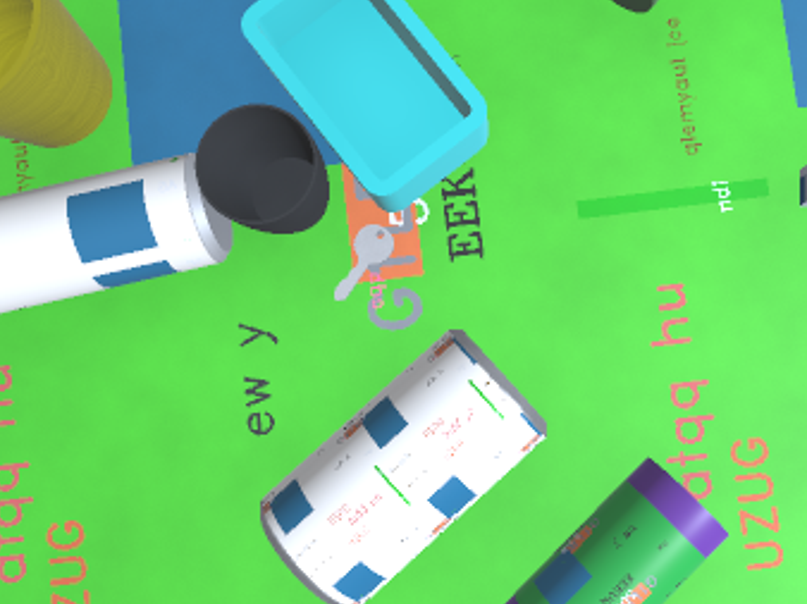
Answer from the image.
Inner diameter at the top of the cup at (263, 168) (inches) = 2.0
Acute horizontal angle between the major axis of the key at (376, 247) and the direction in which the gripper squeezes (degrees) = 65
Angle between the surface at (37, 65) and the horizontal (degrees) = 84
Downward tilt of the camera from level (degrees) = 82
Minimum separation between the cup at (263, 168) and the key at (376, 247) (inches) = 0.8
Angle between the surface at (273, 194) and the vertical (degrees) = 90
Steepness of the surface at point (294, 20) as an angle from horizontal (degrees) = 89
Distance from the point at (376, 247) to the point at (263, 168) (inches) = 2.7
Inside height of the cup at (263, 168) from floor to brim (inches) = 2.5
